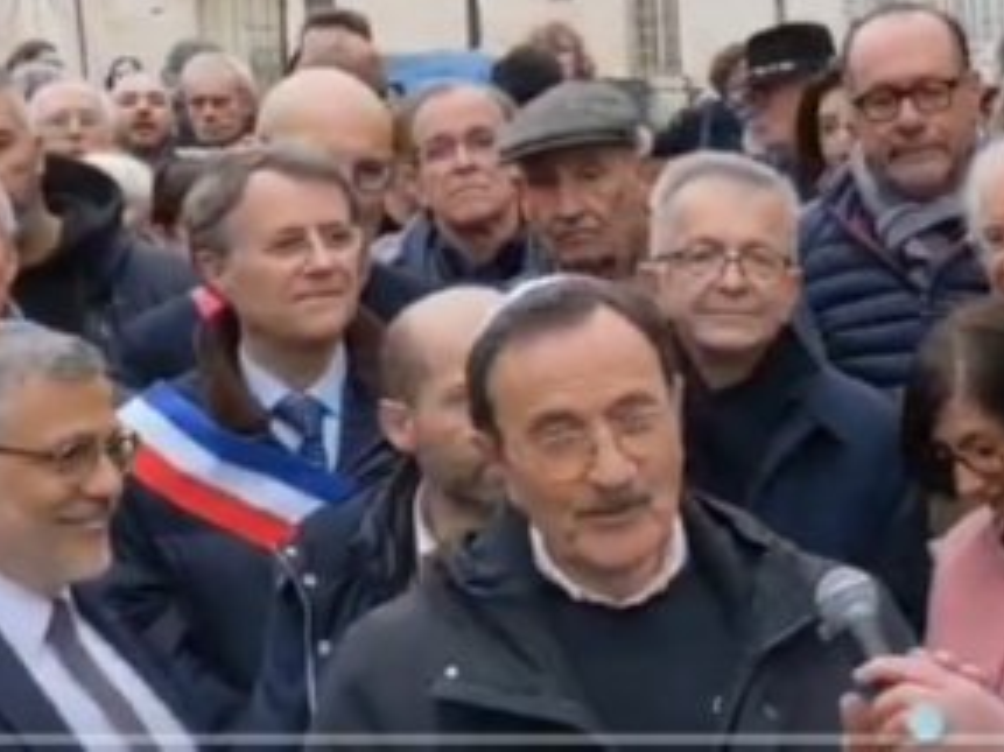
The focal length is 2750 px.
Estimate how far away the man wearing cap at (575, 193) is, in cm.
534.0
